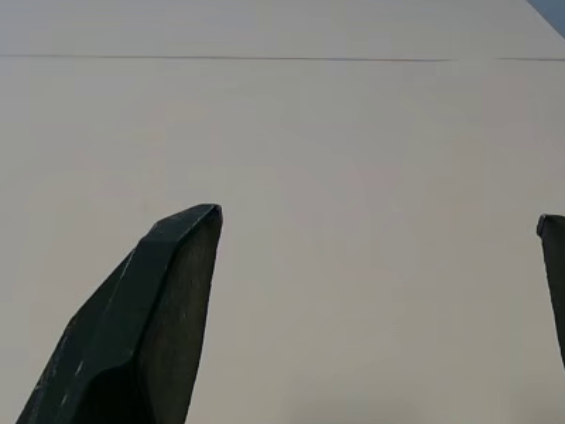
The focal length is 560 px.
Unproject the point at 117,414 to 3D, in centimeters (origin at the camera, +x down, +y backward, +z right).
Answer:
(2.7, -7.9, -2.2)

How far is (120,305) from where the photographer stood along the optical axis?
85 mm

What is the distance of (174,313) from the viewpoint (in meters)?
0.094

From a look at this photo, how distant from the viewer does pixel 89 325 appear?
0.083 m

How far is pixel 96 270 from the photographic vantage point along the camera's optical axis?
0.871 feet

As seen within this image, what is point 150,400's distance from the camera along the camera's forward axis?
82 millimetres

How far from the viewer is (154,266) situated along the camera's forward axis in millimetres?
94

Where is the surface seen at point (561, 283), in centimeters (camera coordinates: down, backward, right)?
(1.4, -10.7, 5.6)

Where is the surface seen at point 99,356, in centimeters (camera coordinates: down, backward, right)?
(1.9, -7.6, -2.4)

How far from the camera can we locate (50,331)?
23.7 cm

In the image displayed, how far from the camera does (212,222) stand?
0.392ft

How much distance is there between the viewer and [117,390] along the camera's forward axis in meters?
0.077
